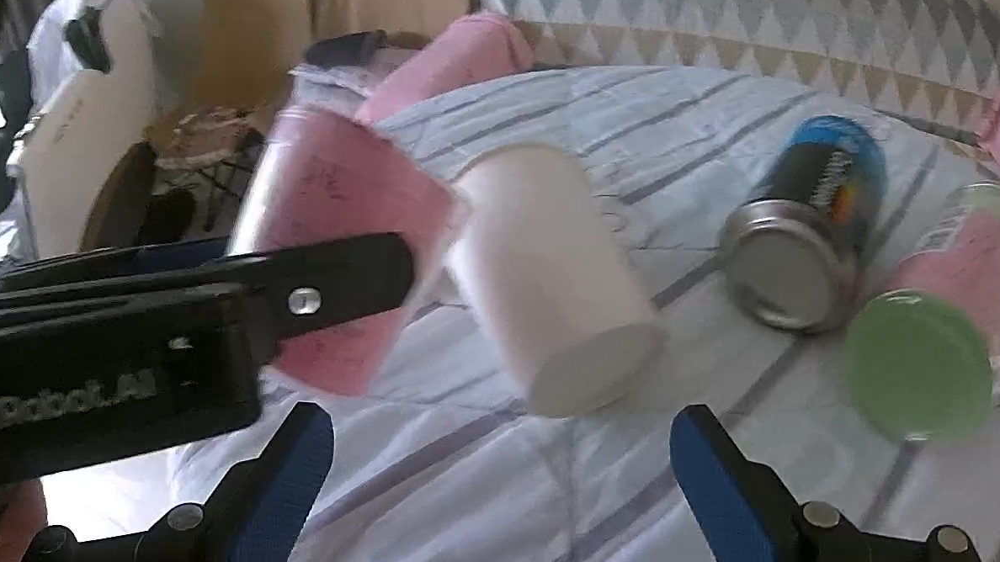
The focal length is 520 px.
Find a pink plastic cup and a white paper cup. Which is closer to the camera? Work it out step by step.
Pink plastic cup: at (328, 177), depth ≈ 12.0 cm
White paper cup: at (539, 267), depth ≈ 16.5 cm
Depths: 12.0 < 16.5
Closer to the camera: pink plastic cup
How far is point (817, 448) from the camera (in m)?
0.16
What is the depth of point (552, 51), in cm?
126.0
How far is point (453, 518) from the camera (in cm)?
15.5
